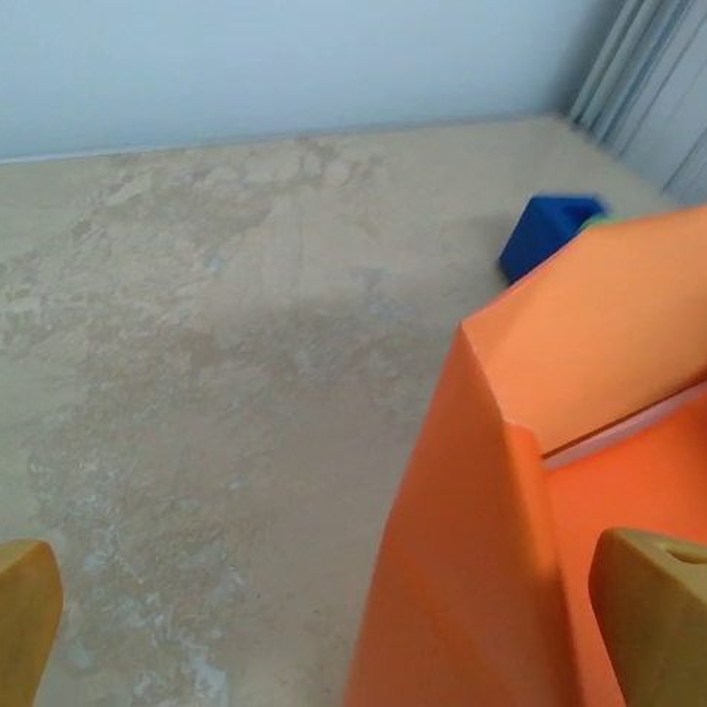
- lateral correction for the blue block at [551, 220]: right
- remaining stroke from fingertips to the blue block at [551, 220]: 13 in
